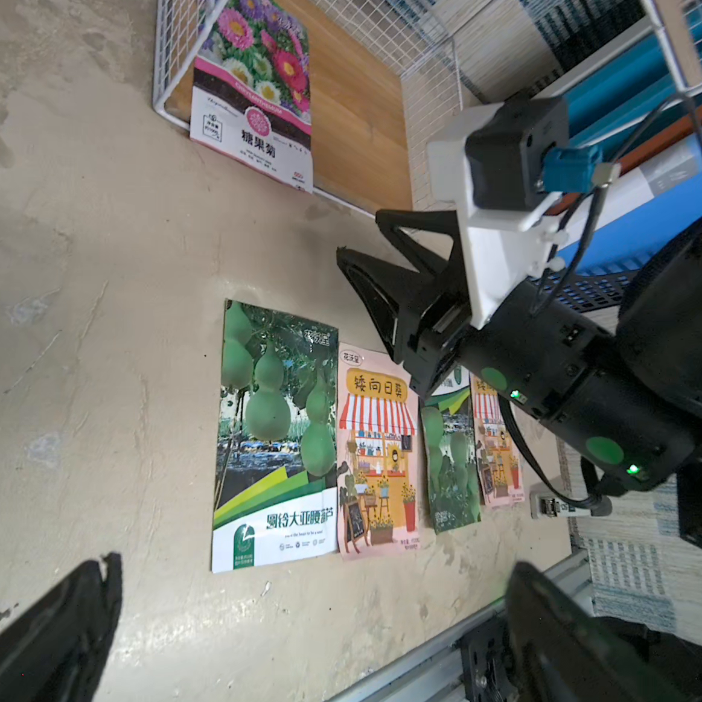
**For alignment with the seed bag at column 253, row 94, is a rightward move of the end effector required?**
nope

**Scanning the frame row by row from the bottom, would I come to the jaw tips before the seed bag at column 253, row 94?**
Yep.

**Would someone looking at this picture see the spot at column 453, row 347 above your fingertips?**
Yep.

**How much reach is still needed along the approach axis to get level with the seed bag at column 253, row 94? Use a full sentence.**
Looking down the gripper's axis, the fingertips are behind the seed bag at column 253, row 94 by 0.323 m.

